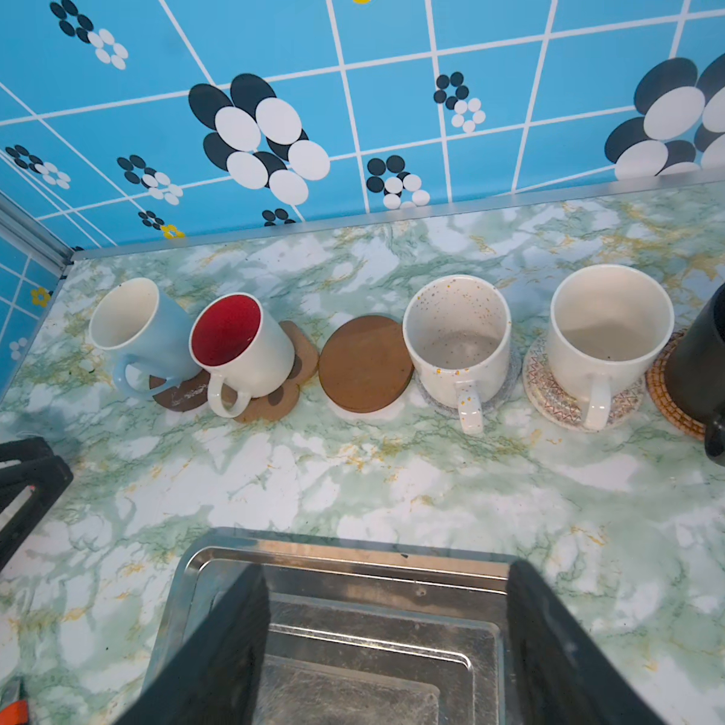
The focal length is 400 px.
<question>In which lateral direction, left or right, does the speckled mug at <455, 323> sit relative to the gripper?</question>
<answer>My answer: right.</answer>
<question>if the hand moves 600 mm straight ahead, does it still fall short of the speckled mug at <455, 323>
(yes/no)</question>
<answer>No</answer>
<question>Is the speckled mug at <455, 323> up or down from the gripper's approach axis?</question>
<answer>To aim directly at the speckled mug at <455, 323>, the end effector must shift, in its own frame, down.</answer>
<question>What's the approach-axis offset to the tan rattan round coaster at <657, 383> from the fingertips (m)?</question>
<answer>Approx. 0.262 m.</answer>
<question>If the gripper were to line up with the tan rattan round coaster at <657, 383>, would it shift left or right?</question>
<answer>Right, no doubt.</answer>
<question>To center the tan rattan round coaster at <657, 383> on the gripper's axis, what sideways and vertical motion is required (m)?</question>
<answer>It's 0.255 m to the right and 0.101 m down.</answer>
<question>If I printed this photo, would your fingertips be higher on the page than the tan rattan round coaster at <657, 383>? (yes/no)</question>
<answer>No.</answer>
